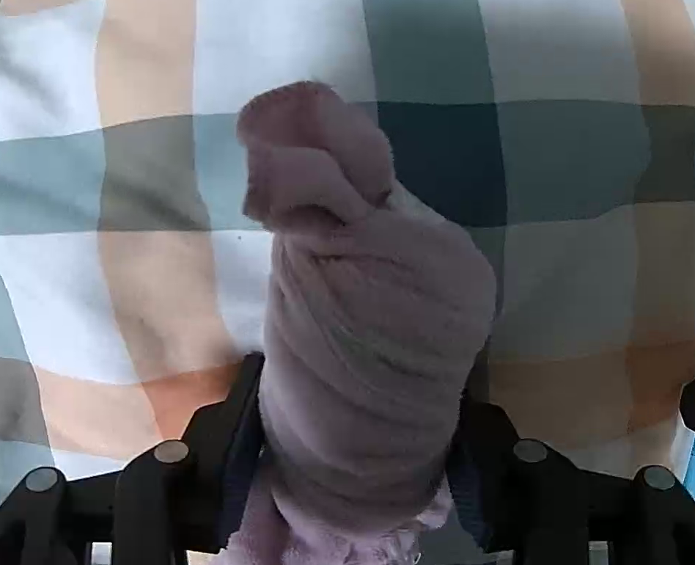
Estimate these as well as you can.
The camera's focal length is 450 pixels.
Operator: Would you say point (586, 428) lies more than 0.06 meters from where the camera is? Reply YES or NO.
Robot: YES.
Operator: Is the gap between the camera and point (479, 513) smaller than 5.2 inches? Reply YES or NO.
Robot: YES.
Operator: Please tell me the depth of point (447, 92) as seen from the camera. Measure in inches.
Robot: It's about 3.8 inches away.
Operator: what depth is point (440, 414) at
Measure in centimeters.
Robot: Its depth is about 7.7 centimeters.
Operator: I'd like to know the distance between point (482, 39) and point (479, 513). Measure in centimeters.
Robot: About 10.1 centimeters.
